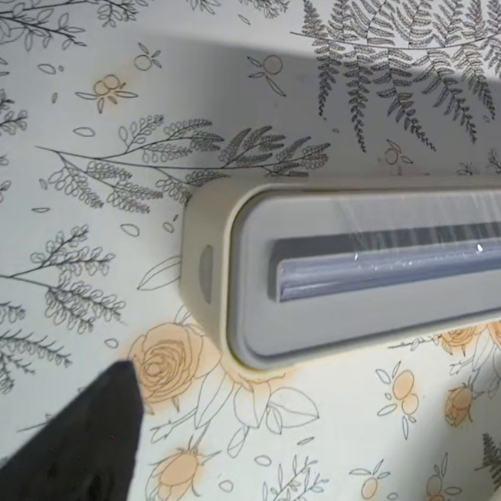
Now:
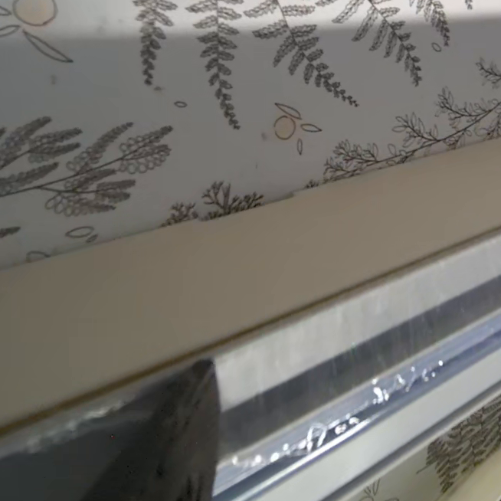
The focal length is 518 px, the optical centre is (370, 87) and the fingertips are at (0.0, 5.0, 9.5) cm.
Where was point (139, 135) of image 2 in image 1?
[312, 145]
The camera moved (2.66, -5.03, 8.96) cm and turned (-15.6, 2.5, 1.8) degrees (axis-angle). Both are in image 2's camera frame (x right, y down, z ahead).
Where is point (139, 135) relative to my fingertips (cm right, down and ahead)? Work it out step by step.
In image 1: (312, 145)
Lens distortion: small
Corrected for the turn = (312, 145) rotated by (15.6, -2.5, -1.8) degrees = (288, 5)
Parallax in x = 288 - 139 = 149 px
Pixels from centre = 288 - 370 = -82 px
Depth = (focal length × move right - pixels from centre × move ahead) / parallax = (518 × 2.66 - (-82) × 8.96) / 149 = (1377.88 - (-734.72)) / 149 = 2112.6 / 149 = 14.2 cm
Right of the camera = (x - centre x) × depth / focal length = (139 - 370) × 14.2 / 518 = -6.3 cm
Down from the camera = (y - centre y) × depth / focal length = (135 - 87) × 14.2 / 518 = 1.3 cm
Offset = (right, down, depth) - fingertips = (-6.3, 1.3, 14.2) - (0.0, 5.0, 9.5) = (-6.3, -3.7, 4.7) cm
If I closed now, would that point be between the fingertips? no
